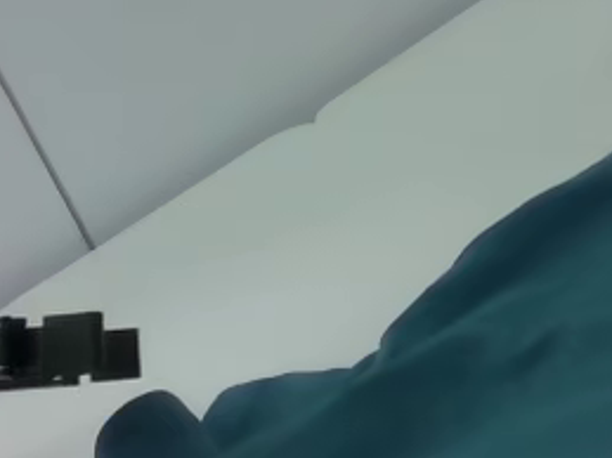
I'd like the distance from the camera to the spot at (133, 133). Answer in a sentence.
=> Relative to the camera, the spot at (133, 133) sits at a depth of 91.7 cm.
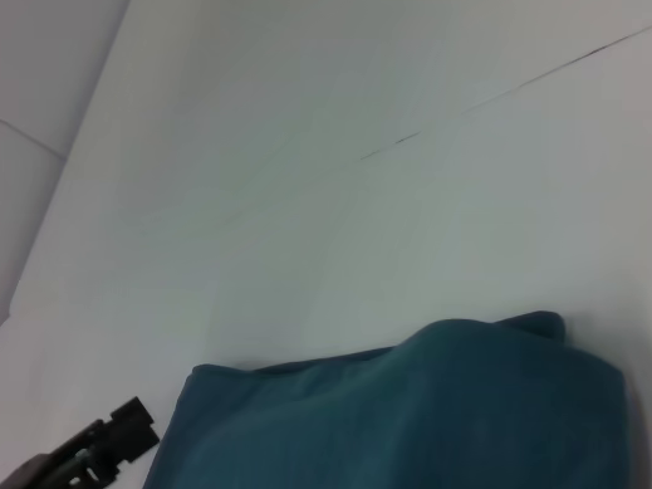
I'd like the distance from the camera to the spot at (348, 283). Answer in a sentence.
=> Relative to the camera, the spot at (348, 283) sits at a depth of 41.6 cm.
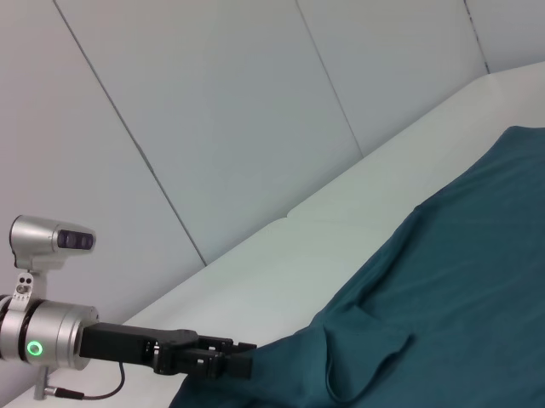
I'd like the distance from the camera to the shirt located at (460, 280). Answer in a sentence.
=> Relative to the camera, the shirt located at (460, 280) sits at a depth of 47.8 cm.
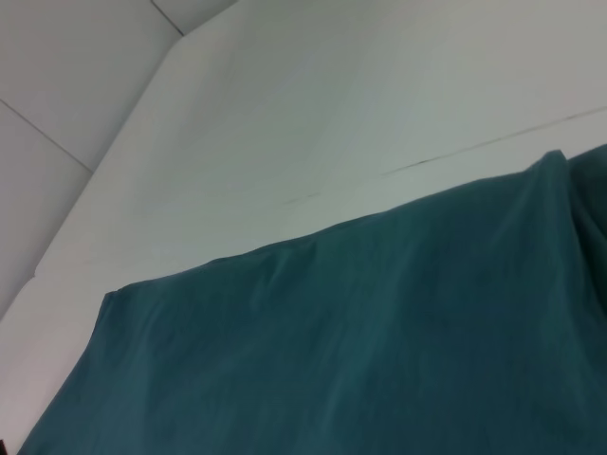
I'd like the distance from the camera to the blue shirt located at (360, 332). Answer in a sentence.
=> Relative to the camera, the blue shirt located at (360, 332) sits at a depth of 38.1 cm.
